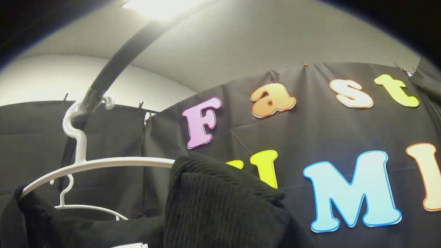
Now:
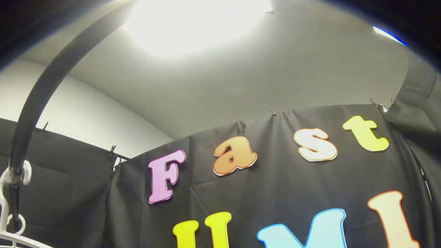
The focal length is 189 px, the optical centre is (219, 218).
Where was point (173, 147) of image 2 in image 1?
[206, 96]
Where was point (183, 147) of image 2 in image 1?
[217, 94]
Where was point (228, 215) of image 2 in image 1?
[274, 152]
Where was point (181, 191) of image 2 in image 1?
[221, 134]
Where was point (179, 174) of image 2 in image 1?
[217, 119]
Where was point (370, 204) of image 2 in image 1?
[408, 151]
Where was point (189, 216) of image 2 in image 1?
[232, 157]
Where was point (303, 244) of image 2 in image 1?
[349, 182]
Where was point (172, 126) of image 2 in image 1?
[193, 78]
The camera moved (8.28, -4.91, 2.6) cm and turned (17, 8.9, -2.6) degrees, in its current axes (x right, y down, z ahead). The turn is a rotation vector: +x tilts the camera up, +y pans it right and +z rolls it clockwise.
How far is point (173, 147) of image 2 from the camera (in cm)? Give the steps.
In image 1: (206, 96)
Lens distortion: too large to triangulate
Depth ≈ 112.1 cm
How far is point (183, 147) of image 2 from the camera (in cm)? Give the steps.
In image 1: (217, 94)
Lens distortion: too large to triangulate
Depth ≈ 108.2 cm
